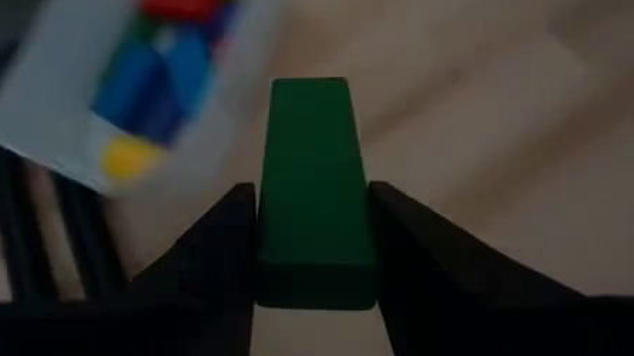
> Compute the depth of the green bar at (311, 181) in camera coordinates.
The depth of the green bar at (311, 181) is 101 mm.
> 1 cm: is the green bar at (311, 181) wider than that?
Yes.
